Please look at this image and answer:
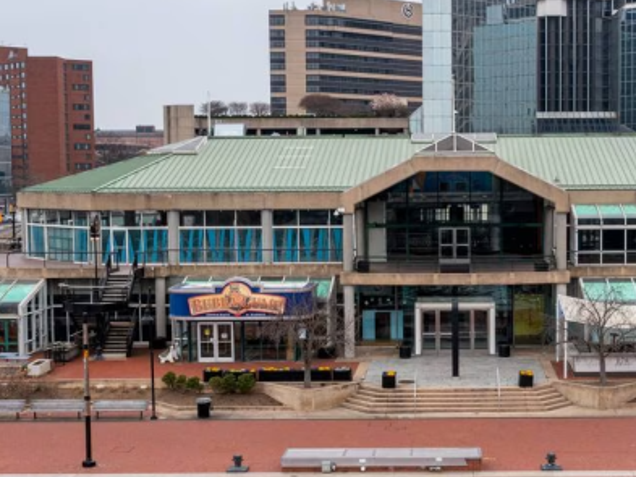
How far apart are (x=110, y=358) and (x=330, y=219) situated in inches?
447

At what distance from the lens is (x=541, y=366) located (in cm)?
4915

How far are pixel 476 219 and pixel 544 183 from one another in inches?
197

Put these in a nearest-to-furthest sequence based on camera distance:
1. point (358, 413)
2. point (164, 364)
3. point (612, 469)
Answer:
point (612, 469) → point (358, 413) → point (164, 364)

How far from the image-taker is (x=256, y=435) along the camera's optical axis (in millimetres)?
41282

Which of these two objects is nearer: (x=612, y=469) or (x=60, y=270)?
(x=612, y=469)

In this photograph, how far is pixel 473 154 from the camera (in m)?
52.9

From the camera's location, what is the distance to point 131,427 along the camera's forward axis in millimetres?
42610

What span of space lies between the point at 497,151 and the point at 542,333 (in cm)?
1119

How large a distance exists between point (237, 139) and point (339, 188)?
32.7 feet

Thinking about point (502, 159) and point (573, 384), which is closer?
point (573, 384)

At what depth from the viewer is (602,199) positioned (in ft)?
179

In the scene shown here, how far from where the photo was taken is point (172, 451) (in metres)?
39.1

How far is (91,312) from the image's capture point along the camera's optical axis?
178 ft

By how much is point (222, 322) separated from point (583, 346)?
14744 millimetres

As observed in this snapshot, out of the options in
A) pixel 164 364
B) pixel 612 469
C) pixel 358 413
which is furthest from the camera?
pixel 164 364

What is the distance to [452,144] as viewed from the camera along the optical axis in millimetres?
53880

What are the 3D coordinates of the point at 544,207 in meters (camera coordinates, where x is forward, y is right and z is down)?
(55.96, 10.26, -1.41)

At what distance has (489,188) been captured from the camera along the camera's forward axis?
56.2 m

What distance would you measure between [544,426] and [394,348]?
1248 cm

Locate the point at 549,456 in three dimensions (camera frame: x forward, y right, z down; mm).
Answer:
(35877, 6768, 6403)

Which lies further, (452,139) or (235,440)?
(452,139)

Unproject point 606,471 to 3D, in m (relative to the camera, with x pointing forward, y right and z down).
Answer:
(34.90, 8.24, 6.68)
